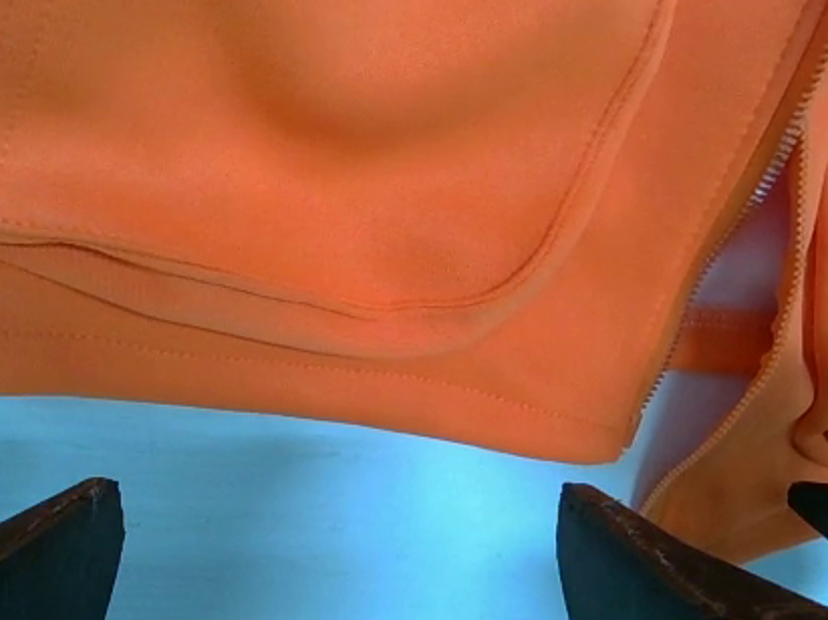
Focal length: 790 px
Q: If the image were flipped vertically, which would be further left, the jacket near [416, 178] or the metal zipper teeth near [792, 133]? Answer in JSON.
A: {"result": "the jacket"}
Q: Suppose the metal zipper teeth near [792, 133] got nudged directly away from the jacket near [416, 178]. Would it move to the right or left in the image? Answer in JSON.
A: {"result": "right"}
